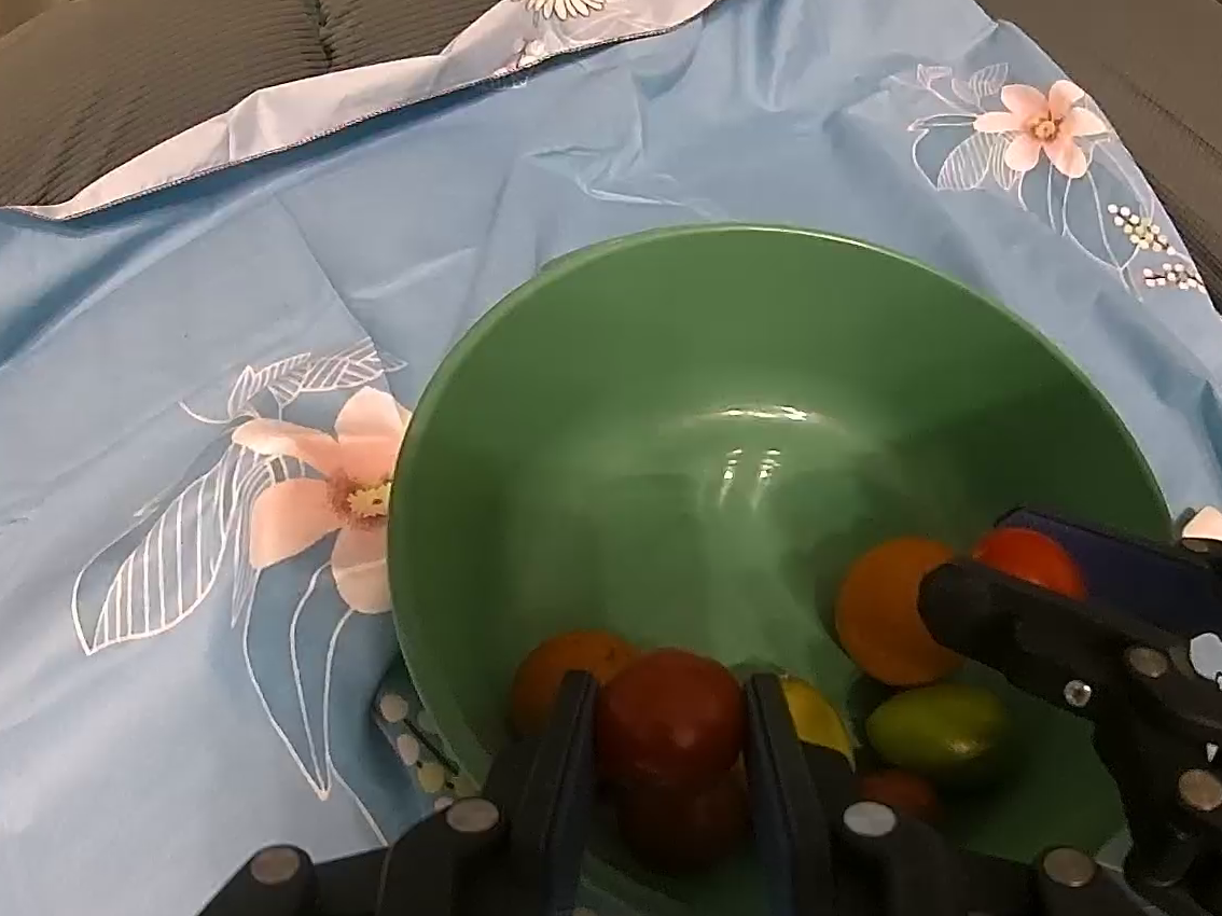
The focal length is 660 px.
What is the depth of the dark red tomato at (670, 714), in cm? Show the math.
Physical size ≈ 2.4 cm
Opposite edges: (670, 649), (670, 787)
Size in pixels = 787 - 649 = 138 px
Distance from the camera = focal length * physical size / size in pixels = 660 * 2.4 / 138 = 11.5 cm
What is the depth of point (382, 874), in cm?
6.6
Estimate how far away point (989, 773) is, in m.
0.162
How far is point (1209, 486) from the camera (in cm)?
28.8
